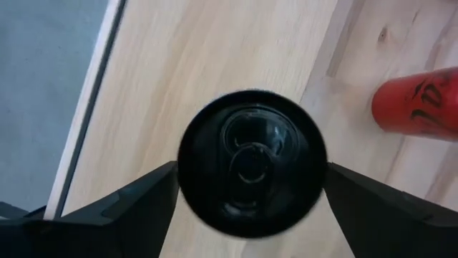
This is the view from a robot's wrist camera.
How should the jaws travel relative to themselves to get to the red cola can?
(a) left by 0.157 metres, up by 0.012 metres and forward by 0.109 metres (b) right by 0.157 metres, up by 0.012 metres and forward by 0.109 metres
(b) right by 0.157 metres, up by 0.012 metres and forward by 0.109 metres

